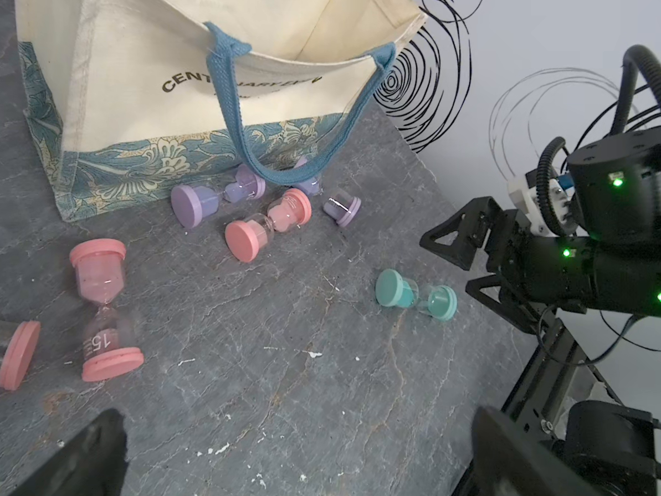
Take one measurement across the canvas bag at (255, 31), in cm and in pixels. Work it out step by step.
True span ≈ 37.6 cm
Endpoints: (19, 48), (424, 20)
Span in pixels = √((424 − 19)² + (48 − 20)²) = 406 px
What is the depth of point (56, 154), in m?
0.361
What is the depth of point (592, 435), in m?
0.349
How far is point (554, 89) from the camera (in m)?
0.577
